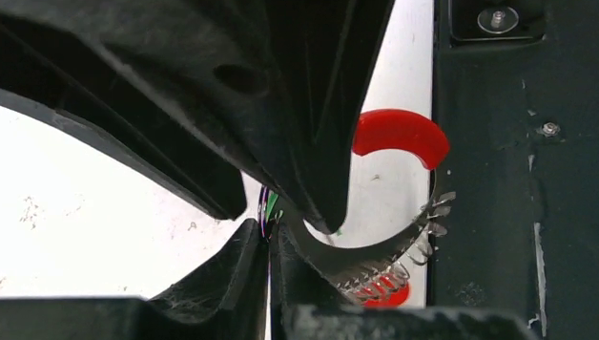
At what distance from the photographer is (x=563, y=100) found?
30.9cm

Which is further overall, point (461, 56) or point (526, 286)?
point (461, 56)

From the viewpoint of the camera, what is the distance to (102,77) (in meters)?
0.10

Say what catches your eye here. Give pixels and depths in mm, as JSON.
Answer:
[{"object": "black base strip", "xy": [547, 235], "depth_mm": 269}]

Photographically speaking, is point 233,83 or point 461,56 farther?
point 461,56

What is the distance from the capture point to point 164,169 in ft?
0.38

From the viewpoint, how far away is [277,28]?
0.08 meters

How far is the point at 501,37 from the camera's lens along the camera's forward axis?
13.42 inches

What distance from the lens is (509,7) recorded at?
0.35m

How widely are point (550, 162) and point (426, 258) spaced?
10.9cm

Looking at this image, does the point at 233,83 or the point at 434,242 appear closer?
the point at 233,83

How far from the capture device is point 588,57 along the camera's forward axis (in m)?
0.32

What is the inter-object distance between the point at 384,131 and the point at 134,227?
256 mm

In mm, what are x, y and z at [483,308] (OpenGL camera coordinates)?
(114, -86, -257)

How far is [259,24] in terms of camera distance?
6.4cm

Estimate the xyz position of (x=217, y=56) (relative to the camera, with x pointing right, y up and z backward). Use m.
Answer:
(-0.012, 0.017, -0.060)

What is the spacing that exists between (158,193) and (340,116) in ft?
0.89
